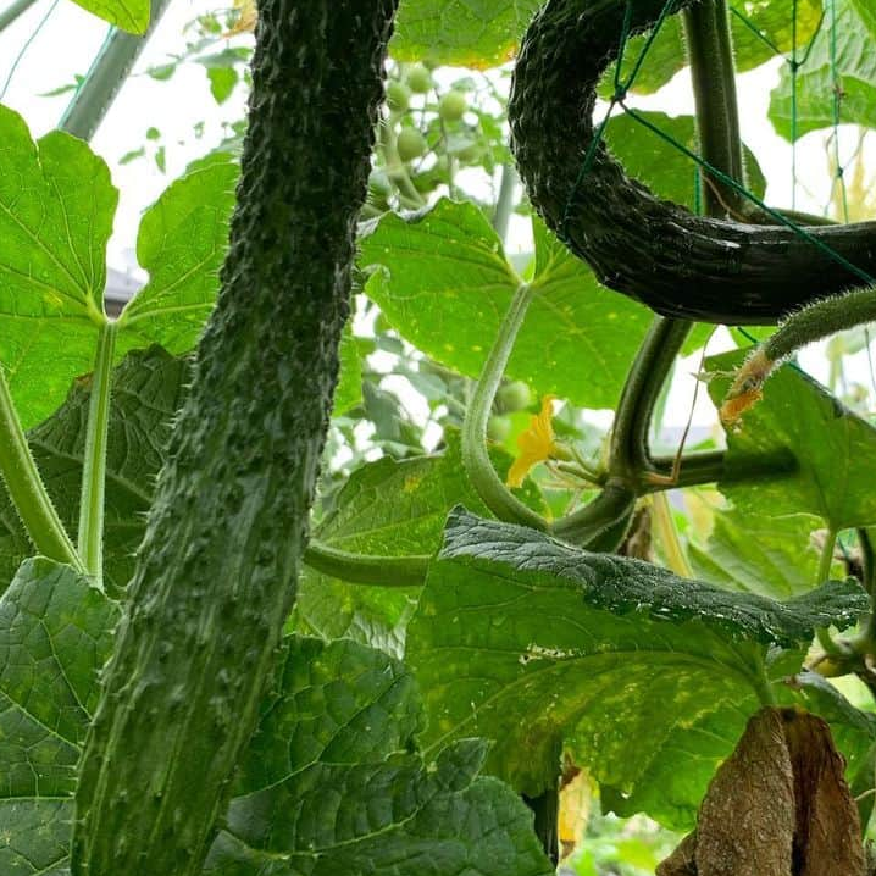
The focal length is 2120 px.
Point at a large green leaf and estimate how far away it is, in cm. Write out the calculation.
Position in the image: (597, 661)
Opposite edges: (408, 635), (854, 619)
Size in the image = sqrt((854 - 408)**2 + (635 - 619)**2) = 446 px
Physical size ~ 16.3 cm
Distance = focal length * physical size / size in the image = 2120 * 16.3 / 446 = 77.5 cm
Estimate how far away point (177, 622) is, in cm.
62.3
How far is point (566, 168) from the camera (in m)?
0.741
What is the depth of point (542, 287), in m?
0.994
